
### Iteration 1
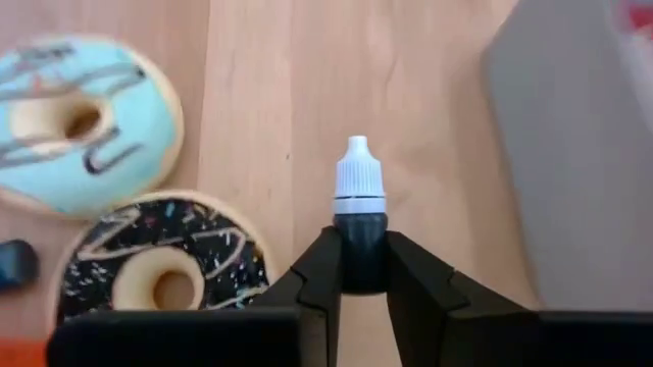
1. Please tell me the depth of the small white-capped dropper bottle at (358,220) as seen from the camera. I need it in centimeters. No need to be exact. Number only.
10
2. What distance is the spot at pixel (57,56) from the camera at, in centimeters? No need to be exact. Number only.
14
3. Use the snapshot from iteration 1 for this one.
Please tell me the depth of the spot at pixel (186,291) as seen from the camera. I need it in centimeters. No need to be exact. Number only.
13

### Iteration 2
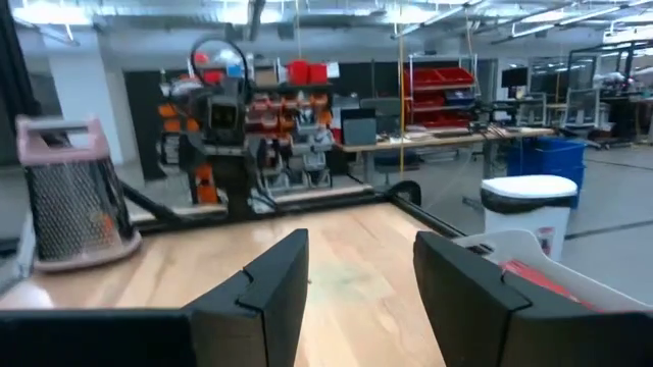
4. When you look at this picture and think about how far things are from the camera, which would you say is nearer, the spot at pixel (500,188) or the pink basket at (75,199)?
pink basket at (75,199)
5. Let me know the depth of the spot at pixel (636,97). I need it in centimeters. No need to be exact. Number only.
452
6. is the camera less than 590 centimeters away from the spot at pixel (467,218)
Yes
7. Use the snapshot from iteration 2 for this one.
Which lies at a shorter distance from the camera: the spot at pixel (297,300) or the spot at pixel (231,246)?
spot at pixel (297,300)
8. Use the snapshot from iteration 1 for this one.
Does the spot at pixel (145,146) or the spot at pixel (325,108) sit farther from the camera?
spot at pixel (325,108)
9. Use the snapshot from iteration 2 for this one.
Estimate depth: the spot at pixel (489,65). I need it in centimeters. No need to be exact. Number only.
474
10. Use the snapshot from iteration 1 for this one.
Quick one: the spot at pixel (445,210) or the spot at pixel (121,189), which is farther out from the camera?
spot at pixel (445,210)
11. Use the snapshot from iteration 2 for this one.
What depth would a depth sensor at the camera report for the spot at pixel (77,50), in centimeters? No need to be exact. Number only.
397
